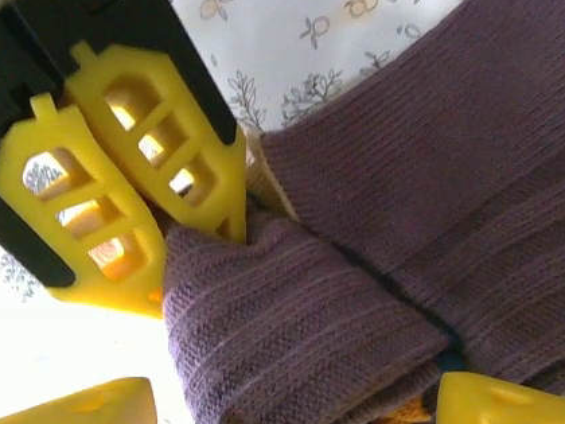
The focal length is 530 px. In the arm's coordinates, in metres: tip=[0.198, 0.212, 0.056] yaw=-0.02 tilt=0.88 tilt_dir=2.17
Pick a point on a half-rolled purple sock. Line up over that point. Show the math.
Half-rolled purple sock: pixel (299, 321)
Going straight down, the gripper lands at: (297, 400)
Offset right in the picture: about 0.000 m
Offset up in the picture: about 0.014 m
Picture right, in the arm's axes = (cos(yaw), sin(yaw)) = (cos(-0.02), sin(-0.02)) = (1.000, -0.020)
Picture up, in the arm's axes = (-sin(yaw), cos(yaw)) = (0.020, 1.000)
Move = offset right * picture right + offset up * picture up = 0.000 * (1.000, -0.020) + 0.014 * (0.020, 1.000) = (0.000, 0.014) m
Target = tip + move = (0.198, 0.212) + (0.000, 0.014) = (0.198, 0.226) m
Distance to move = sqrt(0.000^2 + 0.014^2) = 0.014 m
Lined up already (within 0.02 m)? 0.014 < 0.02, so yes
